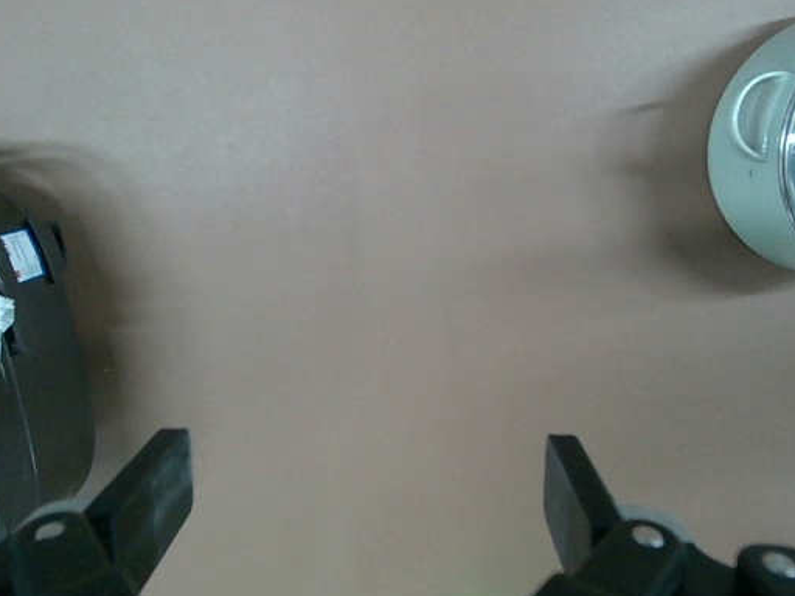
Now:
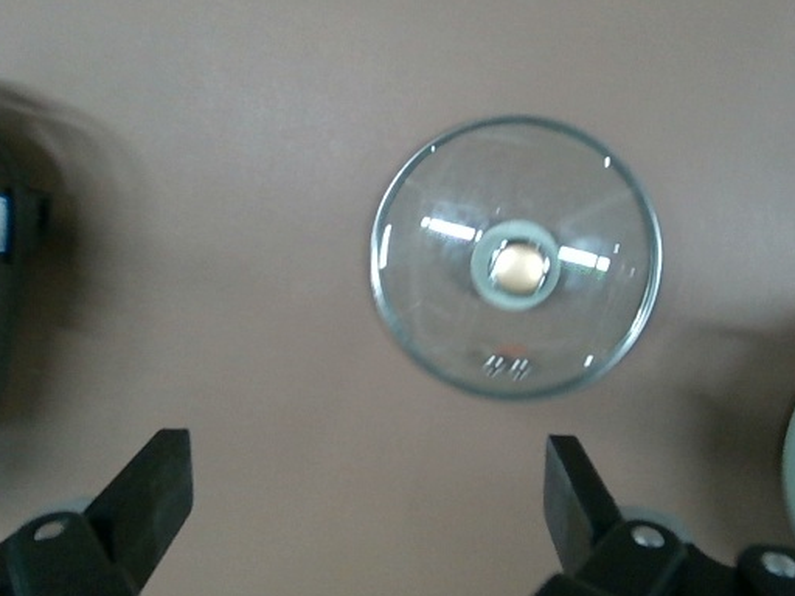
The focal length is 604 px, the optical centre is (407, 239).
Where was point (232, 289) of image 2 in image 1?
[238, 236]
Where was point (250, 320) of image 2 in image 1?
[264, 254]
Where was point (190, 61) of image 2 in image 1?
[122, 63]
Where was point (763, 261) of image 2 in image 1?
[645, 41]
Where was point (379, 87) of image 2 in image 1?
[288, 22]
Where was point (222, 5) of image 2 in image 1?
[129, 5]
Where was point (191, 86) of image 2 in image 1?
[133, 83]
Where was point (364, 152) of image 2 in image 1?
[298, 81]
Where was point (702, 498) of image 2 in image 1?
[667, 245]
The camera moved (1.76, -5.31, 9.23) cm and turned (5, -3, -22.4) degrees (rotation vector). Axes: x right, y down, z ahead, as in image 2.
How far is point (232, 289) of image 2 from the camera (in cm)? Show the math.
In image 1: (238, 236)
Lens distortion: small
Corrected for the turn = (238, 236) rotated by (-5, 3, 22.4) degrees = (275, 230)
Parallax in y = 230 - 289 = -59 px
Pixels from centre = 230 - 239 = -9 px
Depth = (focal length * move down - pixels from centre * move ahead) / parallax = (604 * (-5.31) - (-9) * 9.23) / (-59) = (-3207.24 - (-83.07)) / (-59) = -3124.17 / (-59) = 53.0 cm
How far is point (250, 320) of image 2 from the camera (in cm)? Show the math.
In image 1: (264, 254)
Lens distortion: small
Corrected for the turn = (264, 254) rotated by (-5, 3, 22.4) degrees = (291, 256)
Parallax in y = 256 - 320 = -64 px
Pixels from centre = 256 - 239 = 17 px
Depth = (focal length * move down - pixels from centre * move ahead) / parallax = (604 * (-5.31) - 17 * 9.23) / (-64) = (-3207.24 - 156.91) / (-64) = -3364.15 / (-64) = 52.6 cm
